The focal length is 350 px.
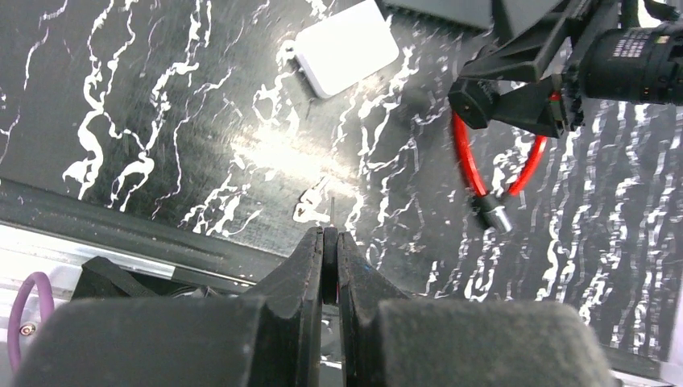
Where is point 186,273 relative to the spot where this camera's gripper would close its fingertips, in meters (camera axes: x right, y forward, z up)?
(-0.141, 0.184, -0.056)

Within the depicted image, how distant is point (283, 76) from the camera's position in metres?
0.364

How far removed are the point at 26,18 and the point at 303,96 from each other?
23.9cm

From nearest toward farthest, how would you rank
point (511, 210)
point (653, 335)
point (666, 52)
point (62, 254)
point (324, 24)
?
point (666, 52), point (62, 254), point (324, 24), point (511, 210), point (653, 335)

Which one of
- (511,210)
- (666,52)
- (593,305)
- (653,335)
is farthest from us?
(653,335)

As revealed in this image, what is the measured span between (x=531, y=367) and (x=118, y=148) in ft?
1.157

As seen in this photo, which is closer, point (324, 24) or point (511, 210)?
point (324, 24)

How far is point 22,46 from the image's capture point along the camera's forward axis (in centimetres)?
28.0

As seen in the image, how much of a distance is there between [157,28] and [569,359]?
38.1 cm

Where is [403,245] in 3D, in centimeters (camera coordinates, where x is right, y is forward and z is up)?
(8.2, 42.2, -5.9)

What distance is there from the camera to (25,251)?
0.285 metres

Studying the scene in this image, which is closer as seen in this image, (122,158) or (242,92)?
(122,158)

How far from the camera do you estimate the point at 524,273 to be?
504mm

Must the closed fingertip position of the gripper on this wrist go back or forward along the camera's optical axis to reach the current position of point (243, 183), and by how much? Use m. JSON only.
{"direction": "forward", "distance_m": 0.200}

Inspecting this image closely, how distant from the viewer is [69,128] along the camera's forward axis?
0.293 m

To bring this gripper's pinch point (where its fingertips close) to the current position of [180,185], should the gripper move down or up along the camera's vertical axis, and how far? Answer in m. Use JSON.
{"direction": "up", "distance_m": 0.029}

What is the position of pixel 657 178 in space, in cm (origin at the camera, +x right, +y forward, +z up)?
(59.7, 63.6, 3.4)

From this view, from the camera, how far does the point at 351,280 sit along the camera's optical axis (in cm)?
8.9

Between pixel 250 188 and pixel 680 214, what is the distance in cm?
82.2

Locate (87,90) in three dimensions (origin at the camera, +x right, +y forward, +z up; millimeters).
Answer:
(-215, 298, 92)

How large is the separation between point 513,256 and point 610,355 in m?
0.302

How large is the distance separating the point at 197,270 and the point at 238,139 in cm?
13.4

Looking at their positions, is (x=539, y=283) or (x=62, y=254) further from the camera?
(x=539, y=283)

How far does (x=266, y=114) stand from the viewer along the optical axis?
358 mm

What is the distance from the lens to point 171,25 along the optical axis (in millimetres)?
322

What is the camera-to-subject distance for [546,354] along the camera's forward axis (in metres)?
0.030

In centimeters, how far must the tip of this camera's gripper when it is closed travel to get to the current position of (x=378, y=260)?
27.2
